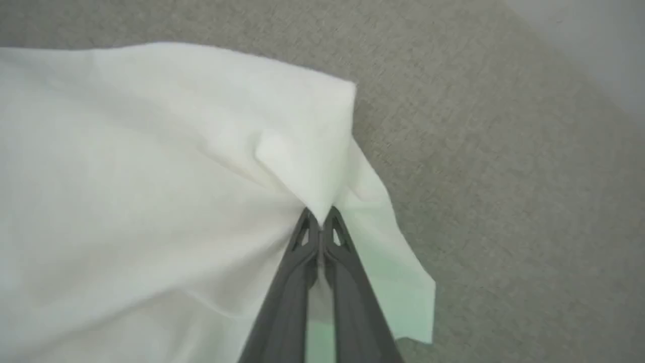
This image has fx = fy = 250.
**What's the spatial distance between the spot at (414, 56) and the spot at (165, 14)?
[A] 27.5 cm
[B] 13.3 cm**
B

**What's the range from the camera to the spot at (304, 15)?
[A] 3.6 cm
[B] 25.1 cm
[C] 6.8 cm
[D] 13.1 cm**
D

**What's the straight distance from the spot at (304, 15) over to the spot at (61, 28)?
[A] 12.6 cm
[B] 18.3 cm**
A

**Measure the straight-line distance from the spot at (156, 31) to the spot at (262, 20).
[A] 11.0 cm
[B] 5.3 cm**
B

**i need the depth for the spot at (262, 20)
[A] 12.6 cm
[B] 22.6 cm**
A

